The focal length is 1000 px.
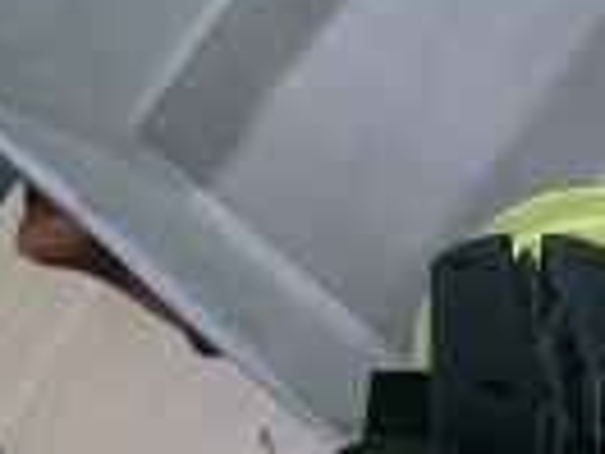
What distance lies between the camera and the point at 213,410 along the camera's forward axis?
546 mm

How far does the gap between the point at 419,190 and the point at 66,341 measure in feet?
0.731

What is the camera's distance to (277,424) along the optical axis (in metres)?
0.531

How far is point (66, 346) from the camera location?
1.926ft

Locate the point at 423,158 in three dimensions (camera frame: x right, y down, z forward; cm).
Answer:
(6.5, -3.6, 51.8)

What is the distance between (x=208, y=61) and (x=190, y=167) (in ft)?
0.198

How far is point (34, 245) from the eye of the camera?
0.383 meters

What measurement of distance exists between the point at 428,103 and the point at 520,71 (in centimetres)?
5.1

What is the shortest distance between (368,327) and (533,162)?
120 millimetres

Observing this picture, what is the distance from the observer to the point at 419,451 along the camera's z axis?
0.250 feet

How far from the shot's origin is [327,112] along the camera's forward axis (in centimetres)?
54.2

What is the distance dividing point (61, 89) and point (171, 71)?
0.079 m

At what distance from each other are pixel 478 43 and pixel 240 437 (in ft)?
0.800

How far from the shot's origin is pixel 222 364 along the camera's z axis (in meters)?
0.547

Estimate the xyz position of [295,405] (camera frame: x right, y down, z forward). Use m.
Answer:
(-0.001, 0.057, 0.319)

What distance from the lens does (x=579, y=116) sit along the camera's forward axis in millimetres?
491

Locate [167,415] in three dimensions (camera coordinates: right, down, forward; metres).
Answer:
(-0.072, 0.103, 0.556)

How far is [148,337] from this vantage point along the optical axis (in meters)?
0.568
